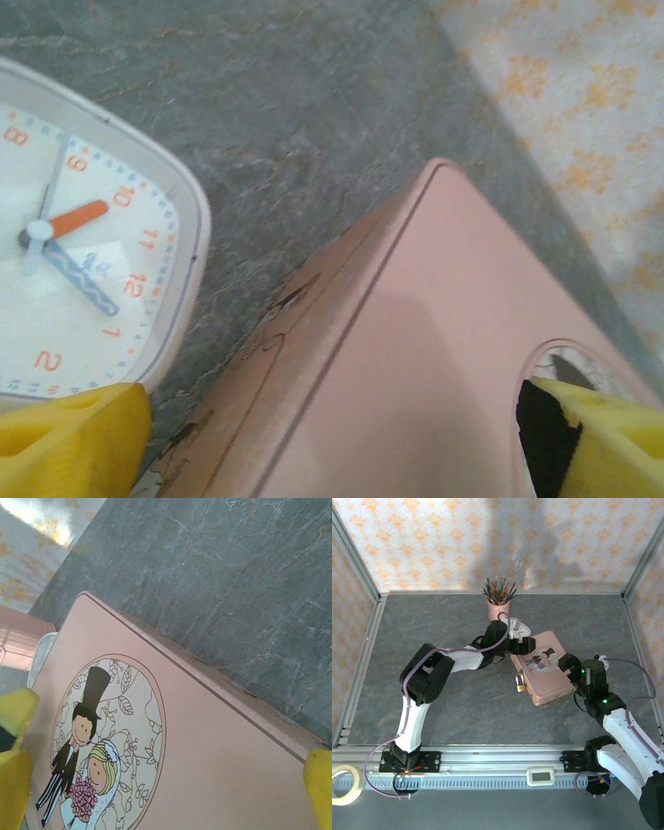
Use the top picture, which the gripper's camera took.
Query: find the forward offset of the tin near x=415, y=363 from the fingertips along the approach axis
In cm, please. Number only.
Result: 1
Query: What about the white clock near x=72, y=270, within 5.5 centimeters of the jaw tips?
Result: no
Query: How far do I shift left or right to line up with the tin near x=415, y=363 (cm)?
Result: 2 to the right
